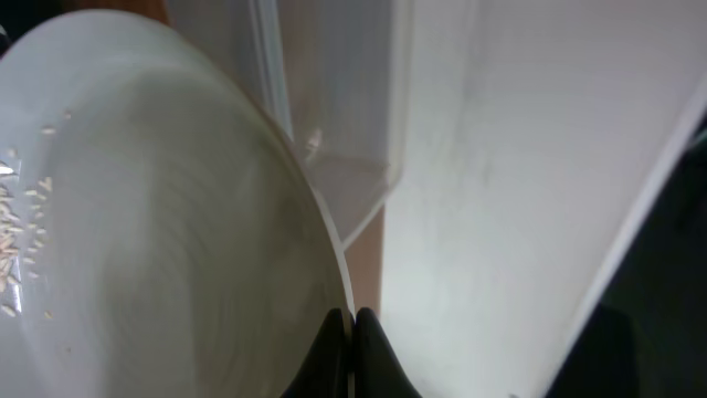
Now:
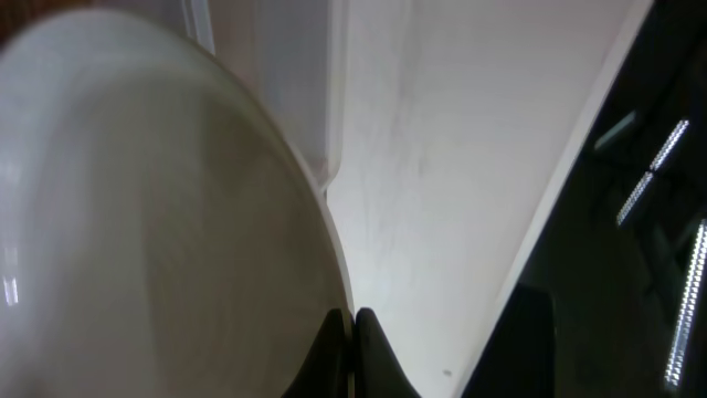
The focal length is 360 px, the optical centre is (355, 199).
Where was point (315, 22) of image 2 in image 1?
[378, 23]
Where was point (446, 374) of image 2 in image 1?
[512, 397]
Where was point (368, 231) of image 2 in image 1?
[428, 241]
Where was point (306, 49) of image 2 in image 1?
[369, 51]
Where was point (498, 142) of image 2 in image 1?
[577, 144]
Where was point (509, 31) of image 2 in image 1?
[592, 21]
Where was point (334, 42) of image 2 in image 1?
[398, 42]
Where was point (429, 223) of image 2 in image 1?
[494, 234]
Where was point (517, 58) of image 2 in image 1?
[601, 50]
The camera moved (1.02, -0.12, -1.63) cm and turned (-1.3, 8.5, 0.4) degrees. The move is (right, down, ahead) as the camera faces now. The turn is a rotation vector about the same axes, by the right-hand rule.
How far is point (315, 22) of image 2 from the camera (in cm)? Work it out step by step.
In image 1: (378, 23)
Lens distortion: small
Corrected for the turn = (378, 23) rotated by (1.3, -8.5, -0.4) degrees = (323, 12)
Disparity in y = 12 - 22 = -10 px
Pixels from centre = 12 - 199 = -187 px
Depth = (focal length * move down - pixels from centre * move ahead) / disparity = (360 * (-0.12) - (-187) * (-1.63)) / (-10) = (-43.2 - 304.81) / (-10) = -348.01 / (-10) = 34.8 cm
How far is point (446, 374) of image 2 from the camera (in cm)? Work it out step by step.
In image 1: (512, 397)
Lens distortion: small
Corrected for the turn = (512, 397) rotated by (1.3, -8.5, -0.4) degrees = (452, 376)
Disparity in x = 452 - 446 = 6 px, too small to triangulate
Depth by eye: about 86.2 cm
